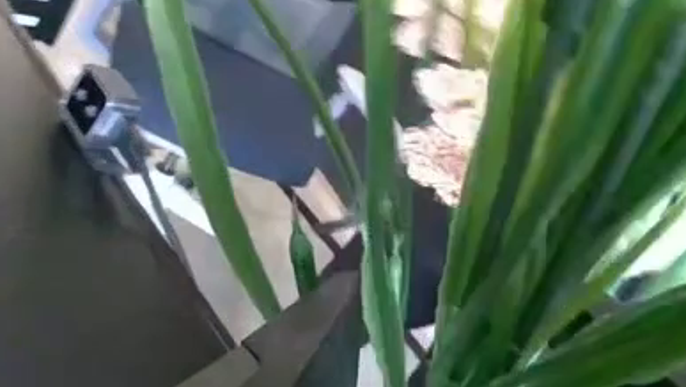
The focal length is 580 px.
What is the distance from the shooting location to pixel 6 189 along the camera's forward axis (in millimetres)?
394

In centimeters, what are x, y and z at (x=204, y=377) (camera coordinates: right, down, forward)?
(-1.5, 2.1, 6.7)

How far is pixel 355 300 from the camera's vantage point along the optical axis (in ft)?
0.301

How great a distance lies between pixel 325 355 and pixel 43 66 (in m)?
0.522

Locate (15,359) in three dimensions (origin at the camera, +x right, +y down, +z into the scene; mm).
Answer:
(-167, 85, 312)

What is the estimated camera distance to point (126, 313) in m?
0.373

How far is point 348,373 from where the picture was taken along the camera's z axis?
0.292 ft

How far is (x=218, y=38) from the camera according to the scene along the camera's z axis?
1.553m

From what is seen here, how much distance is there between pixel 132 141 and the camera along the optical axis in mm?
462

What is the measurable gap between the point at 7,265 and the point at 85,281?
42 mm

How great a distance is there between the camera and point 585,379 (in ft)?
0.248

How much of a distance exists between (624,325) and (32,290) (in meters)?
0.350

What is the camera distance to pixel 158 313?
0.387 m

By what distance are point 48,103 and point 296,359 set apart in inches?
18.84

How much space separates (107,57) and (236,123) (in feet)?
1.050

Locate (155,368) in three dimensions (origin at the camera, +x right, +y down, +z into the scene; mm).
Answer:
(-111, 104, 354)

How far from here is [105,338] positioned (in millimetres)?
352

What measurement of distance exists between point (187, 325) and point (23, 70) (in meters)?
0.263
